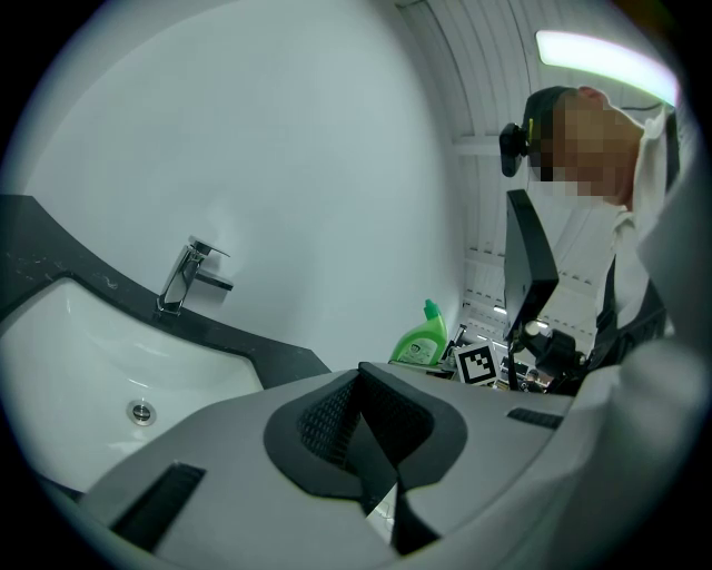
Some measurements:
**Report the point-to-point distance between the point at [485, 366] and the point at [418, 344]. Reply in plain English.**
Straight-line distance, the point at [485, 366] to the point at [418, 344]: 0.124 m.

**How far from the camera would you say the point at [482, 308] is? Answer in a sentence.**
Seen from the camera, the point at [482, 308] lies at a depth of 3.513 m.

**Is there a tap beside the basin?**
Yes, there is a chrome tap beside the basin.

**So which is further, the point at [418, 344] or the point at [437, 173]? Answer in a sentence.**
Of the pair the point at [418, 344] and the point at [437, 173], the one farther out is the point at [437, 173].

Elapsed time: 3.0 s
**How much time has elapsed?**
The elapsed time is 3.0 s.

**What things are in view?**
In view are a white basin, a chrome tap, a dark countertop, a green container, a black-and-white square marker, a person with a blurred face, a ceiling light and the gripper.

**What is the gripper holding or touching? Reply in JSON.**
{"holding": null, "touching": null}

